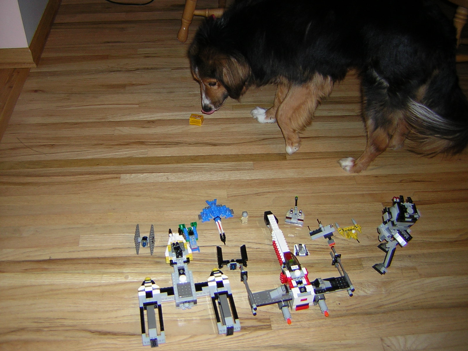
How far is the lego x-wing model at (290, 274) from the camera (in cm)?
119.6
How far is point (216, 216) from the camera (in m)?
1.29
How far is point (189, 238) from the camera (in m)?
1.24
